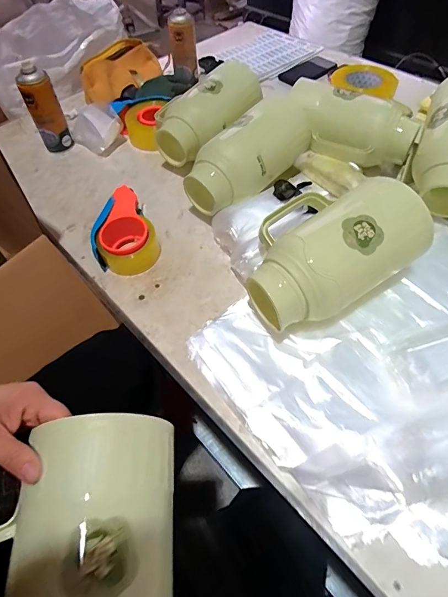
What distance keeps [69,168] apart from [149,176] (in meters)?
0.186

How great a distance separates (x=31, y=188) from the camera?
2.541 feet

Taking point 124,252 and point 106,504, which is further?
point 124,252

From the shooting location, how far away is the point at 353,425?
0.449 metres

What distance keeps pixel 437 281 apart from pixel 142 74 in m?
0.882

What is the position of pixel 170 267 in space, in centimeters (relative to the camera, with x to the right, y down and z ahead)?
(-9.3, -5.6, 62.6)

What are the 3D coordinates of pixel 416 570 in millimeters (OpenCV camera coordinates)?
(195, 273, 402)

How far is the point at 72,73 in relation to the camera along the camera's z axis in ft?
3.171

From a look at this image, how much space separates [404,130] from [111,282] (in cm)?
59.7

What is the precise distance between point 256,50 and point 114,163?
0.655m

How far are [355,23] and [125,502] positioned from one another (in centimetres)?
227.5

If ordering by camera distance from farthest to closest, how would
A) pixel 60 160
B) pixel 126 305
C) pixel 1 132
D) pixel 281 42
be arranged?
pixel 281 42
pixel 1 132
pixel 60 160
pixel 126 305

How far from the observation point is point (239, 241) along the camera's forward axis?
59.2 centimetres

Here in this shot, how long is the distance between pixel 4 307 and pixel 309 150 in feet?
2.011

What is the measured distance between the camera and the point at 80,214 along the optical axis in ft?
2.354

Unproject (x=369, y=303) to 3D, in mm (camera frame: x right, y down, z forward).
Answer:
(214, 4, 548)

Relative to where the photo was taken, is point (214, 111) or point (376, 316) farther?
point (214, 111)

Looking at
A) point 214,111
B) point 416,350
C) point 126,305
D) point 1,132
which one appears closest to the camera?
point 416,350

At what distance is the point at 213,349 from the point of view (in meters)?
0.534

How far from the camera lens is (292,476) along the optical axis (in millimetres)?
447

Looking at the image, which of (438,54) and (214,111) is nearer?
(214,111)

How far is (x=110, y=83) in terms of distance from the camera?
2.974ft

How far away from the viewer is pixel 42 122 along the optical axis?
787 mm
